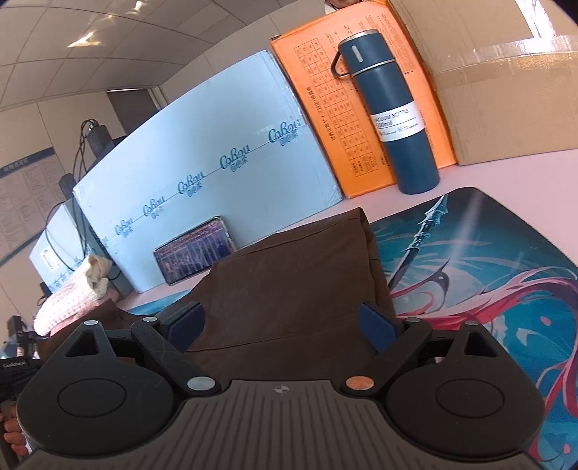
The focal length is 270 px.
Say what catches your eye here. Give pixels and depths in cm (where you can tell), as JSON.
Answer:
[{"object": "cardboard box", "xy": [506, 97]}, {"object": "printed desk mat", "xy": [488, 260], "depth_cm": 16.7}, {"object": "orange box", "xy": [361, 108]}, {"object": "brown garment", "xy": [289, 274]}, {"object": "dark blue vacuum bottle", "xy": [390, 112], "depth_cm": 29.0}]

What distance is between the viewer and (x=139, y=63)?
2.62 meters

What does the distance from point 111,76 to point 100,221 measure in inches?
133.51

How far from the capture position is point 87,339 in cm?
7.2

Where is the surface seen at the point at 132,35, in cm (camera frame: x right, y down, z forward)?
(-156.8, -219.0, 191.2)

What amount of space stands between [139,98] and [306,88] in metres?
4.21

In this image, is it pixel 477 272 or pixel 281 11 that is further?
pixel 281 11

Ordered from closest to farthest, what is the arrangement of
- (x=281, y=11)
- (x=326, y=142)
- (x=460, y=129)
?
(x=460, y=129) < (x=326, y=142) < (x=281, y=11)

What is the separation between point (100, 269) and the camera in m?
0.49

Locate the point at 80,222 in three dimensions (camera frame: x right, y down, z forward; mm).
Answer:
(-468, -43, 508)

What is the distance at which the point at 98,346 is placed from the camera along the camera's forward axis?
0.07 meters

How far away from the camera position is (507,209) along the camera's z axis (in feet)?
0.65

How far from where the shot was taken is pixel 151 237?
0.48 meters

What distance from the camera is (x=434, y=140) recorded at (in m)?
0.34

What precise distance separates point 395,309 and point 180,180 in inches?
15.24

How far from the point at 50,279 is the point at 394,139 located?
3.447 feet

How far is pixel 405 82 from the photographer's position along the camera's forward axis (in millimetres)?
271

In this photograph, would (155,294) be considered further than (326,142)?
Yes
